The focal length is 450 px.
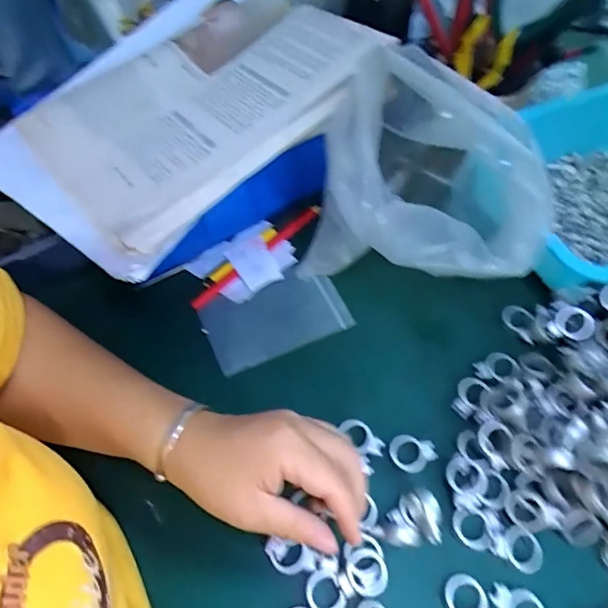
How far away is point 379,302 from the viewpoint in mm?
423

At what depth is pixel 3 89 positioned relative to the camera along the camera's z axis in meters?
2.064

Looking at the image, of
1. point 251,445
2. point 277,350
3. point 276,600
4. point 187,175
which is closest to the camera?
point 251,445

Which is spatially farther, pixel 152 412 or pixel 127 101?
pixel 127 101

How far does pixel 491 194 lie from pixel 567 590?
0.970ft

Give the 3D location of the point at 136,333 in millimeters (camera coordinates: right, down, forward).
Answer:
(-162, 28, 440)

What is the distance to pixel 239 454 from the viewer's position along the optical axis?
10.49 inches

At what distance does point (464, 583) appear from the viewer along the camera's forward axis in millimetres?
303

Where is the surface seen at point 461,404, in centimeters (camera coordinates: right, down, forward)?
(12.8, 8.2, 36.8)

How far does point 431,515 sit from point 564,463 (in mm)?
97

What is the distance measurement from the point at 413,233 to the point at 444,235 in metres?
0.028

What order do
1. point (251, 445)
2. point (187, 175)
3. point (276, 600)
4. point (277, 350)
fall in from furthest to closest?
1. point (277, 350)
2. point (187, 175)
3. point (276, 600)
4. point (251, 445)

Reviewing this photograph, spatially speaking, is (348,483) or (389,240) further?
(389,240)

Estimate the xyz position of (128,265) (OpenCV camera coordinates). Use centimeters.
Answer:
(-12.5, -2.7, 32.2)

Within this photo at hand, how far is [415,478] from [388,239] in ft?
0.590

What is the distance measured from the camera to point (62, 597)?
0.197 meters

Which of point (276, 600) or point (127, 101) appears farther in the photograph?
point (127, 101)

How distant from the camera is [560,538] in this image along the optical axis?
31.9 centimetres

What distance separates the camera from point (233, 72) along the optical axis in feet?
1.375

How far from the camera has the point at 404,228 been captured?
0.306 metres

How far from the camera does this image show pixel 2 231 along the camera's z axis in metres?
0.411

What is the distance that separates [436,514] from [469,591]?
2.06 inches

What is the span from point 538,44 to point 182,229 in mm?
342
